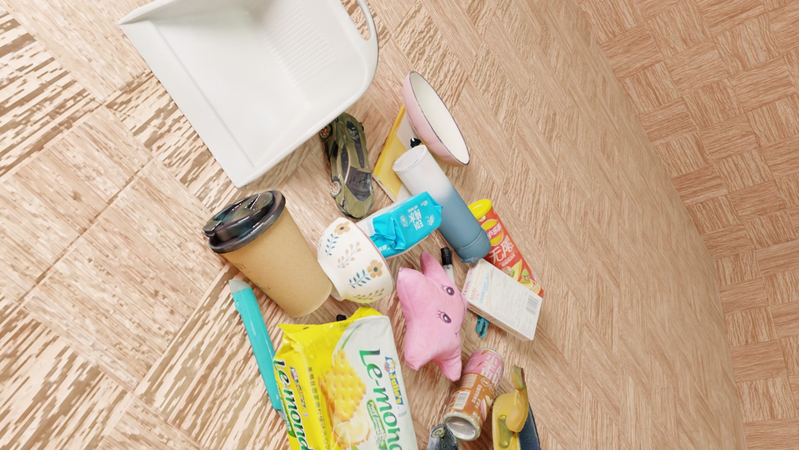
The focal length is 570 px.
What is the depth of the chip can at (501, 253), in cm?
106.0
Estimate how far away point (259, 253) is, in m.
0.578
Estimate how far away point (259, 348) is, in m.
0.608
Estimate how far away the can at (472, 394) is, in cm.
86.2
